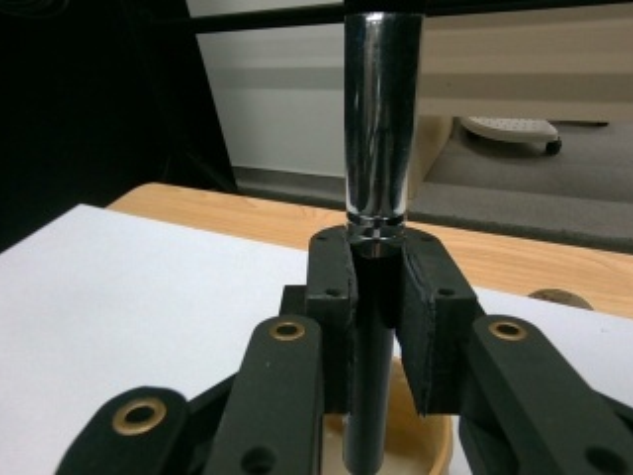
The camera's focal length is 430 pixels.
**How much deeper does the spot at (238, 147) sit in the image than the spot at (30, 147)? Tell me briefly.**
62.5cm, approximately.

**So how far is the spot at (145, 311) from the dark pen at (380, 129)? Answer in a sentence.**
My estimate is 34.2cm.

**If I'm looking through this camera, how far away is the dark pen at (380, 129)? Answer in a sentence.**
I'd say 7.4cm.

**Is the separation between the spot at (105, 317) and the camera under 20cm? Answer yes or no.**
no

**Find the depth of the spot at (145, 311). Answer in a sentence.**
I'd say 36.8cm.

